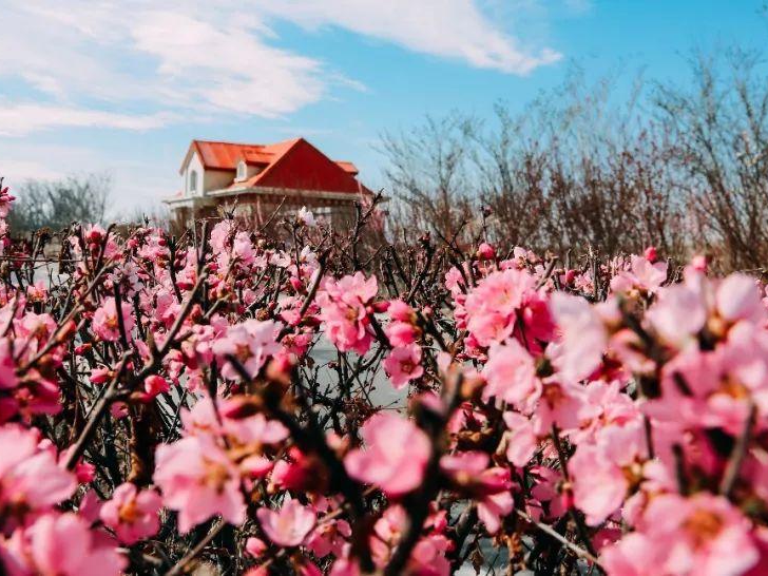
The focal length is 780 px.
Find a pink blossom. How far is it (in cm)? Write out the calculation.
Position in the image: (198, 481)
Endpoints: (164, 444), (238, 523)
Apparent size = √((238 - 164)² + (523 - 444)²) = 108 px
Physical size ≈ 2.8 cm
Distance from the camera = focal length × physical size / apparent size = 780 × 2.8 / 108 = 20.2 cm
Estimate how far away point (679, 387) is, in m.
0.192
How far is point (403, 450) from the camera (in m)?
0.193
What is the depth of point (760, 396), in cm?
19.0
